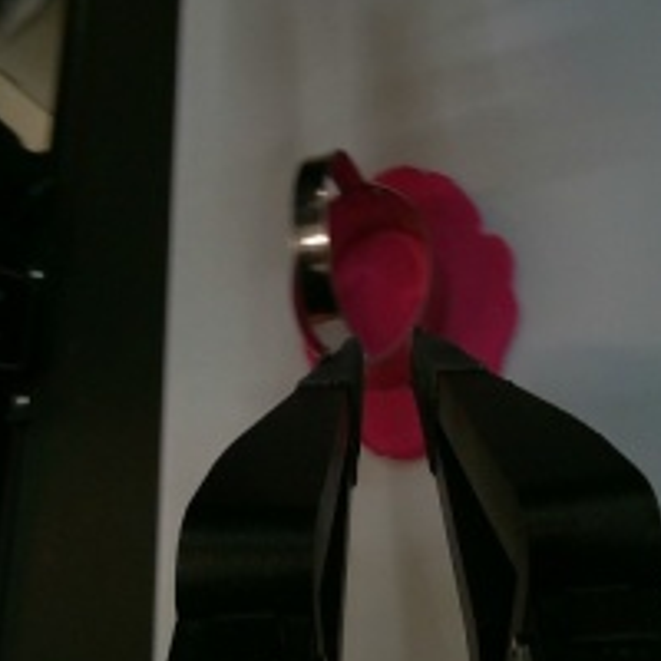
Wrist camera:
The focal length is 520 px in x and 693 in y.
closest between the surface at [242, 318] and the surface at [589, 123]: The surface at [589, 123]
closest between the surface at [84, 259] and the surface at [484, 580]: The surface at [484, 580]
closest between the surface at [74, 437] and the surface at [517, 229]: The surface at [517, 229]
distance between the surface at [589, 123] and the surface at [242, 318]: 177 mm
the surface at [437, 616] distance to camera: 200 mm
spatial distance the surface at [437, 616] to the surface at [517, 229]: 123 mm
